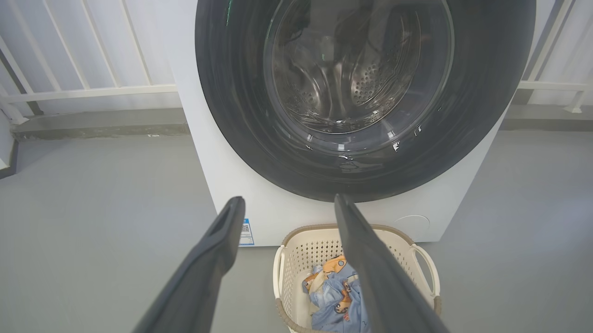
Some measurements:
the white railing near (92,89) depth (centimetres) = 107.8
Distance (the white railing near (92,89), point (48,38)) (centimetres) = 26.2
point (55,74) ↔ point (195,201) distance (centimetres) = 102.1
